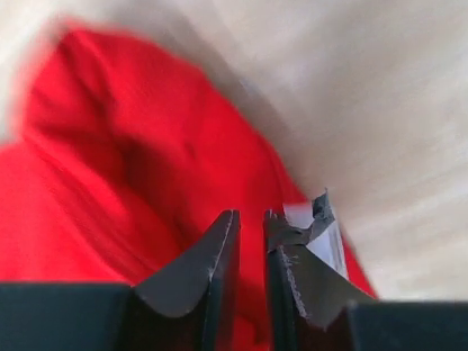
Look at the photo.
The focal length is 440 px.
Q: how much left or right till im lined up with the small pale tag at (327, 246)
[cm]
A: Right: 2.7 cm
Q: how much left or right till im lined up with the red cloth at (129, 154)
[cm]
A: Left: 4.4 cm
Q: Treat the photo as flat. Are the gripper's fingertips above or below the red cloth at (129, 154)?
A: Below
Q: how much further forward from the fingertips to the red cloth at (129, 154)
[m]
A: 0.025 m
